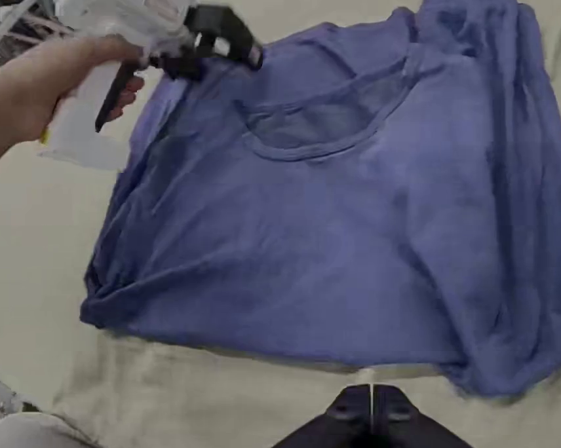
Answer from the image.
please estimate depth for the spot at pixel <189, 67> 421 millimetres.
What distance separates the spot at pixel <466, 334> from the camera? 184 millimetres.
I'm wondering how far the spot at pixel <128, 305> is from the spot at pixel <466, 334>. 290 millimetres.
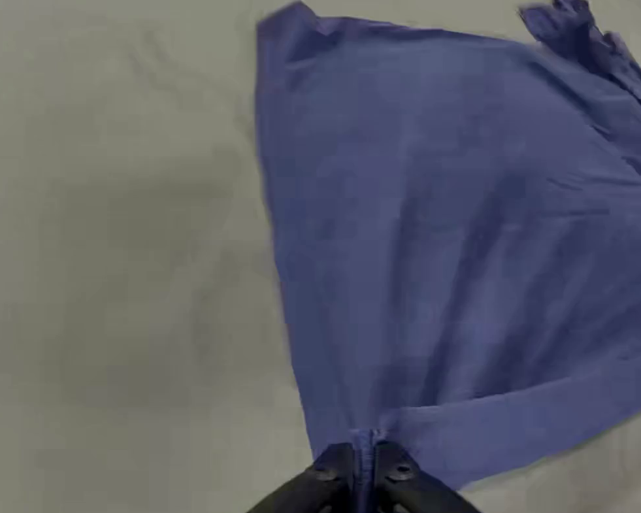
please estimate depth for the spot at pixel <87, 53> 293 millimetres.
What distance separates the spot at pixel <543, 11> from the camera? 416 millimetres.
I'm wondering how far the spot at pixel <170, 64> is from the spot at pixel <144, 18>. 82 millimetres.
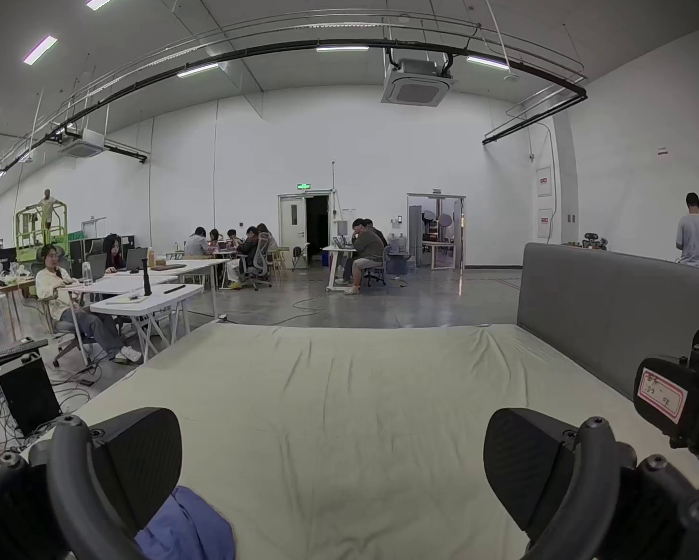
please estimate depth for the spot at pixel <95, 268> 1622 millimetres.
What distance separates the spot at pixel <471, 167> from the camera? 6887 millimetres.
I'm wondering how far the spot at pixel <452, 463> is from the spot at pixel <297, 173>. 7426 millimetres.
